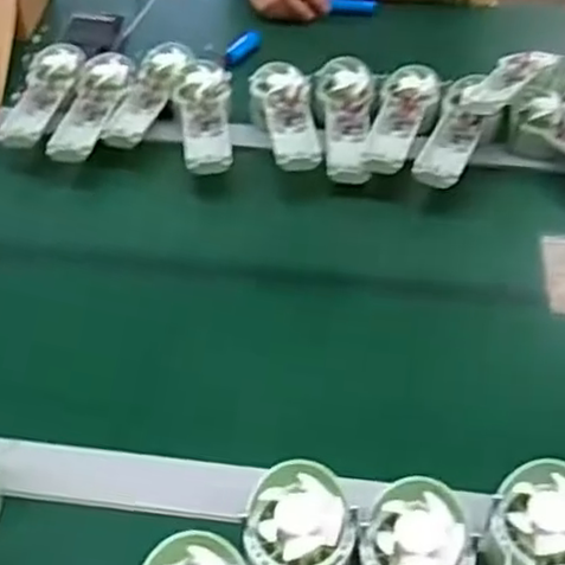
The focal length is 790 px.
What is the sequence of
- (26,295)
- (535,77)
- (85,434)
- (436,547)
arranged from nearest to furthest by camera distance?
1. (436,547)
2. (535,77)
3. (26,295)
4. (85,434)

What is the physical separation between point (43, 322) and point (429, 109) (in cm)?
52.4

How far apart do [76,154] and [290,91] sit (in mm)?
226

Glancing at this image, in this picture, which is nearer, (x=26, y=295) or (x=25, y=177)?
(x=25, y=177)

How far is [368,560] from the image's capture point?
43.9 cm

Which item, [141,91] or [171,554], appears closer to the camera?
[171,554]

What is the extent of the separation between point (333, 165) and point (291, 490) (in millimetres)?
368

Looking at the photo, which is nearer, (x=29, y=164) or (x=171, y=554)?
(x=171, y=554)

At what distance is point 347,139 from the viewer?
2.610 ft

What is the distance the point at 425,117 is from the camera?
2.587 feet

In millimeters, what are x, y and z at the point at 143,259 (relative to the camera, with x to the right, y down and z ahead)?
(-166, -27, 955)

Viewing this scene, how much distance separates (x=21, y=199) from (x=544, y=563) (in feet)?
2.09

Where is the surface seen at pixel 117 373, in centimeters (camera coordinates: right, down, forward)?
(-21.0, 11.7, 102.0)

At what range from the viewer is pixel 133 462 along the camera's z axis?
527mm

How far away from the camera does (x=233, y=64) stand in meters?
0.97

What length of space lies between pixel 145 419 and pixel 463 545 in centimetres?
66.7

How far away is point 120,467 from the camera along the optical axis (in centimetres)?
52.2

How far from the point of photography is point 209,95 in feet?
2.65

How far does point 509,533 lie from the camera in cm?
44.9

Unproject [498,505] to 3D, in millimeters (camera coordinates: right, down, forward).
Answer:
(125, 129, 451)

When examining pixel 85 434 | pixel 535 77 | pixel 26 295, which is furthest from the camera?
pixel 85 434

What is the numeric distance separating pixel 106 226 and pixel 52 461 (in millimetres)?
416

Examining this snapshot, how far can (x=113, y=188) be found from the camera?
850mm
